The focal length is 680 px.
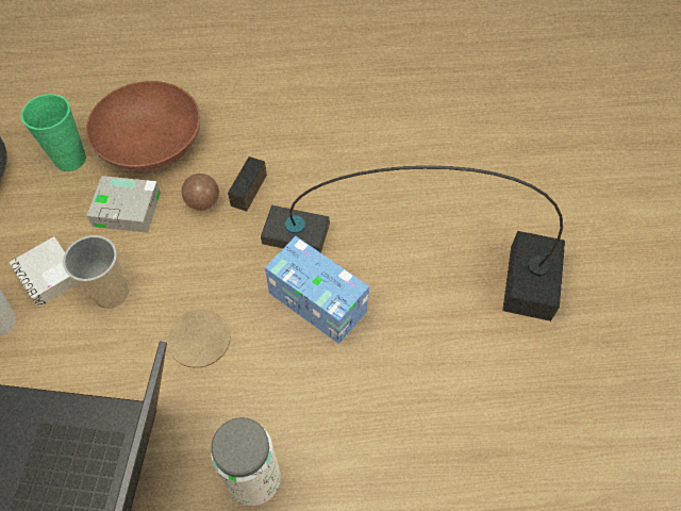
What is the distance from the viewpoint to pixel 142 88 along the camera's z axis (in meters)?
1.131

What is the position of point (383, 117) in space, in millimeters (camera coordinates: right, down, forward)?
(73, -232, 1153)

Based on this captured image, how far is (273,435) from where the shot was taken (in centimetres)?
87.2

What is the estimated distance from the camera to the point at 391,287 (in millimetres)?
985

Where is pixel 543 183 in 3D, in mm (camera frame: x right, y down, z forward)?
(320, -113, 1083)

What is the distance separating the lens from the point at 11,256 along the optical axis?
1.008 metres

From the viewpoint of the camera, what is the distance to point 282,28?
49.84 inches

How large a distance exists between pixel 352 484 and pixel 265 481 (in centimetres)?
13.4

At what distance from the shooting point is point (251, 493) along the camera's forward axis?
0.767m

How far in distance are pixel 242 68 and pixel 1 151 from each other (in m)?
0.422

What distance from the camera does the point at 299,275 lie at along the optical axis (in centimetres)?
90.8

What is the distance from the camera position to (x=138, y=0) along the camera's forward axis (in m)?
1.304

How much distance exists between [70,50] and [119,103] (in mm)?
202

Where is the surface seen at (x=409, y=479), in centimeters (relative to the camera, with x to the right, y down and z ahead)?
(8.5, 27.7, 84.6)

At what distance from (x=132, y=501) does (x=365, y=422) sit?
0.991ft

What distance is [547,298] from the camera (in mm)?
924

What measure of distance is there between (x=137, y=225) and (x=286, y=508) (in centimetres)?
46.3
